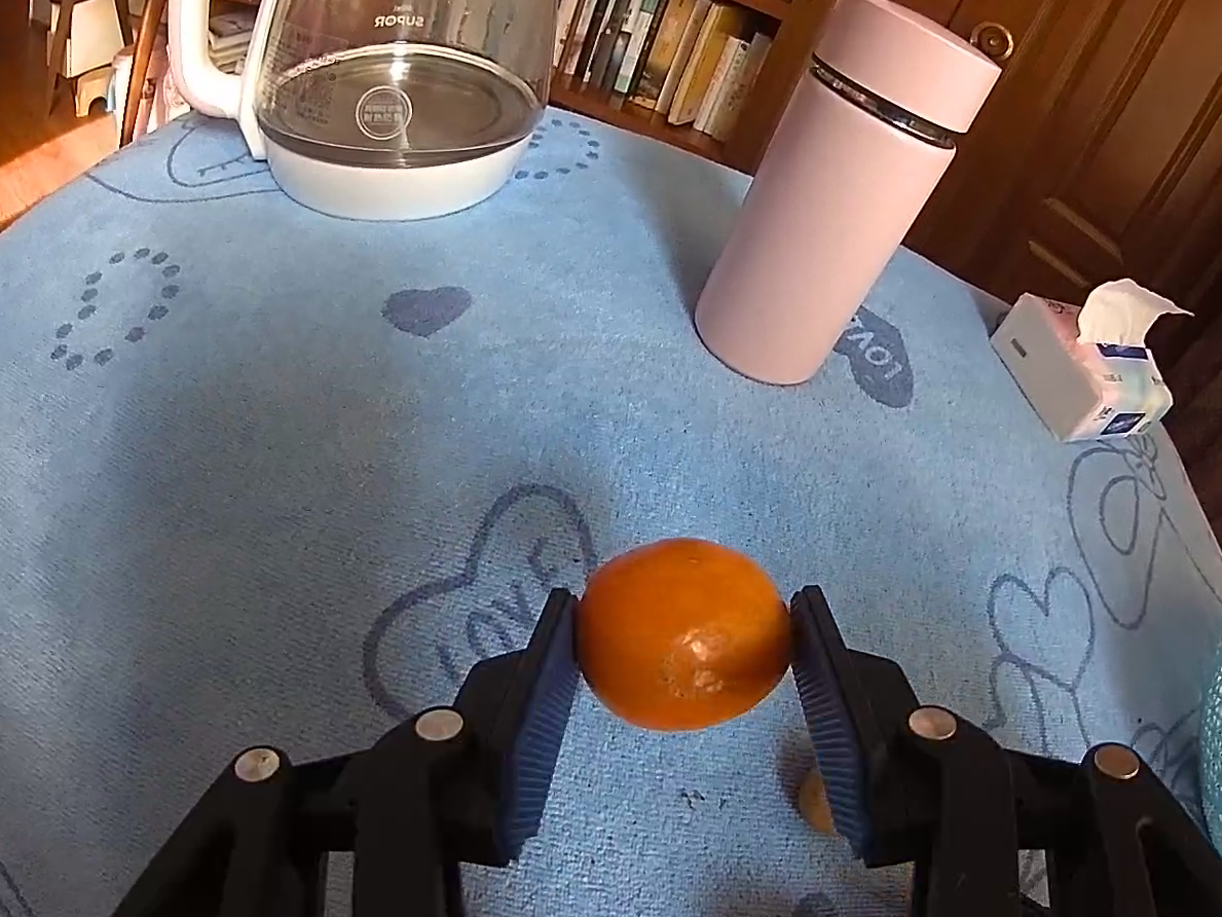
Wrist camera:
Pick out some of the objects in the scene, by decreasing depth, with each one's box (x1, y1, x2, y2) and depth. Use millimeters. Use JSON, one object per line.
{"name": "book", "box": [707, 33, 772, 143], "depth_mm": 902}
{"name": "book", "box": [693, 36, 746, 134], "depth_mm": 858}
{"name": "book", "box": [668, 3, 742, 125], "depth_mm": 798}
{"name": "tissue pack", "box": [992, 280, 1187, 442], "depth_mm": 321}

